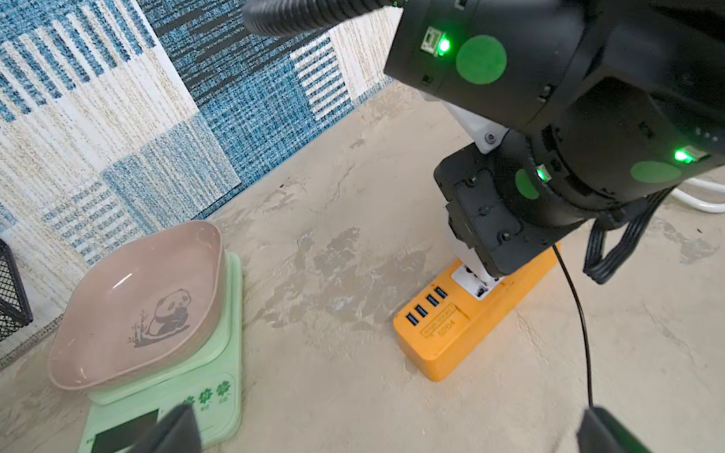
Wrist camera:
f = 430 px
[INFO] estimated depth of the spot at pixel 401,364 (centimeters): 35.0
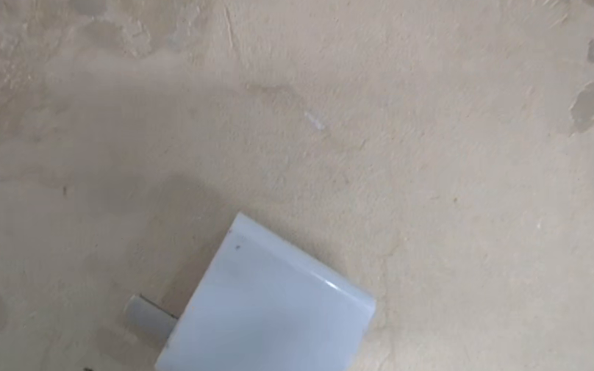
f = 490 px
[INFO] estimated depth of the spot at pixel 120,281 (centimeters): 16.1
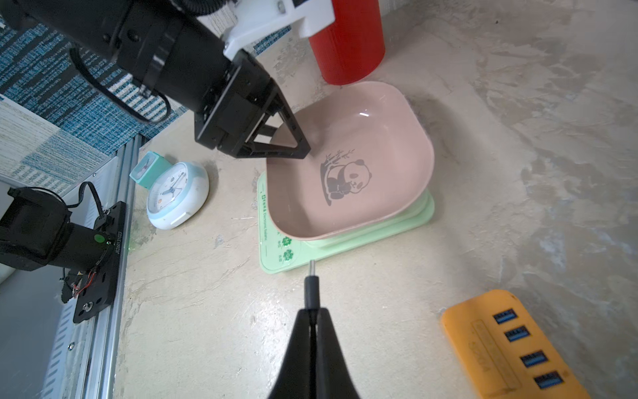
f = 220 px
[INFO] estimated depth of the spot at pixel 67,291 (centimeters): 37.7
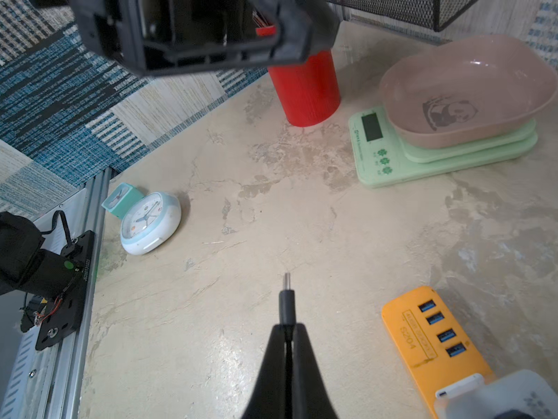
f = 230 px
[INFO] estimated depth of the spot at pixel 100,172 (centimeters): 66.2
